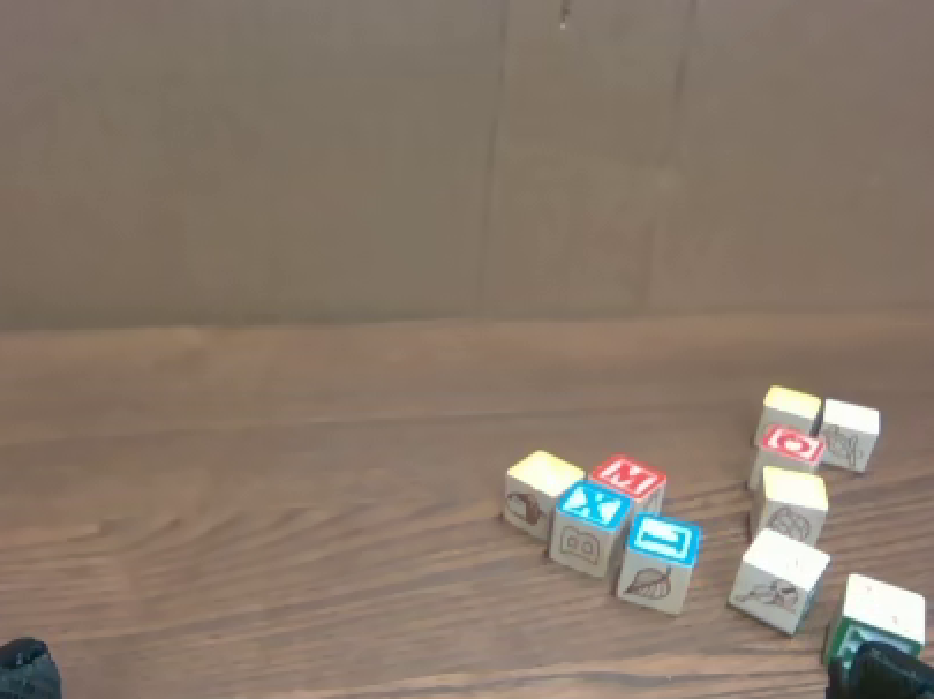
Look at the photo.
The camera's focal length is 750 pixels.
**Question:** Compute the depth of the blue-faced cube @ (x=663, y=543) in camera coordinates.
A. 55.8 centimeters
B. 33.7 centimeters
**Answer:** B

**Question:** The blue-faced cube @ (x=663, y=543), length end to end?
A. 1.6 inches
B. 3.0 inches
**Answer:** A

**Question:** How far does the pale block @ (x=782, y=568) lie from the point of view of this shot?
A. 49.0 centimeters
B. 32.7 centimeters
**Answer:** B

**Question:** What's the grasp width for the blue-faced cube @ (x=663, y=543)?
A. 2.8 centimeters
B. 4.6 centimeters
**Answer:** A

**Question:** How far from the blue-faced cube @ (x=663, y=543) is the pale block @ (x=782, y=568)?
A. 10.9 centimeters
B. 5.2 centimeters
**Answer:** B

